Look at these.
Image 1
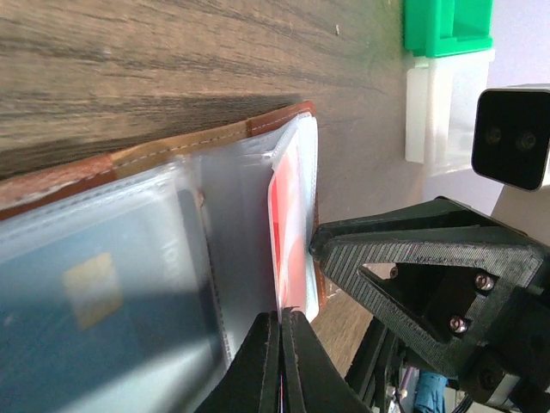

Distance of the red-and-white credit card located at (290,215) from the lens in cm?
About 11 cm.
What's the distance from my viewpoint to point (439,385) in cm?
About 71 cm.
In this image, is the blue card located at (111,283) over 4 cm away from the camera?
Yes.
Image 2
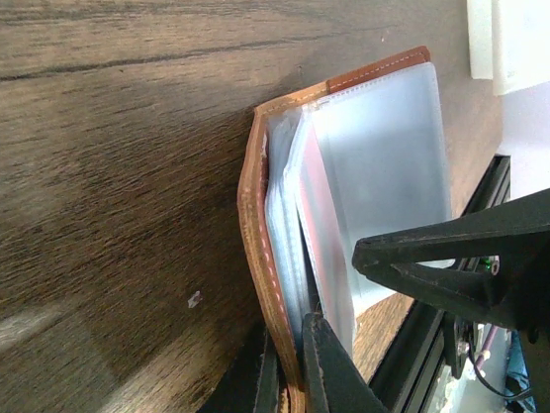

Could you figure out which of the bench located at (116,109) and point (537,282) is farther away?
Point (537,282).
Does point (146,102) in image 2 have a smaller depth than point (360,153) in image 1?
Yes.
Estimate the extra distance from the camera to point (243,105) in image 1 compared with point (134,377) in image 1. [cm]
About 3 cm.
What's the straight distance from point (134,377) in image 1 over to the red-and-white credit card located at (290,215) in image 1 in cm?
About 6 cm.
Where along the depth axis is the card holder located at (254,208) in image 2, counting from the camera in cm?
About 8 cm.
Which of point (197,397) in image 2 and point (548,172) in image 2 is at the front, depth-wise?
Point (197,397) in image 2.
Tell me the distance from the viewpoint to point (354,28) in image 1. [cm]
About 20 cm.
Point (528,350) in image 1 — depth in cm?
About 13 cm.
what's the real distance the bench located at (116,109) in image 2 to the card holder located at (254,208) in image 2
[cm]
About 4 cm.
